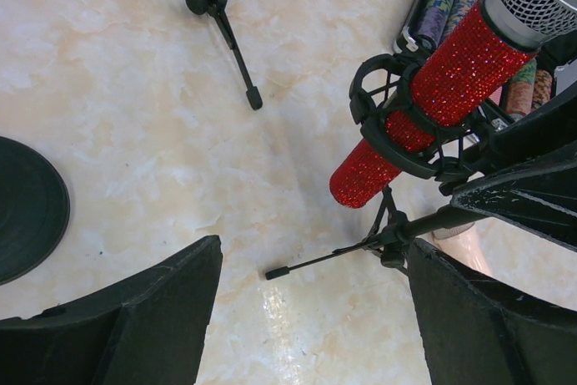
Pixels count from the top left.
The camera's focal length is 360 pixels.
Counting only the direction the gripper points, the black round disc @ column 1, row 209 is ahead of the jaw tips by 3 inches.
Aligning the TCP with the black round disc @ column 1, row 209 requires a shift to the left.
